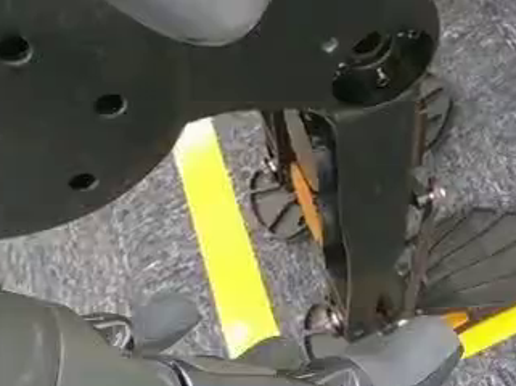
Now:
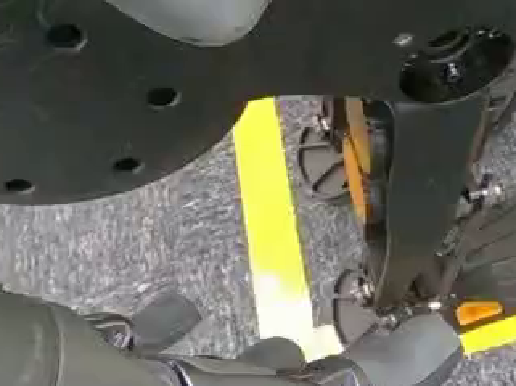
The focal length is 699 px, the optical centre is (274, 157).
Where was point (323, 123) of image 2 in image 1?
[271, 164]
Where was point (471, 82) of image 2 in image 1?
[400, 82]
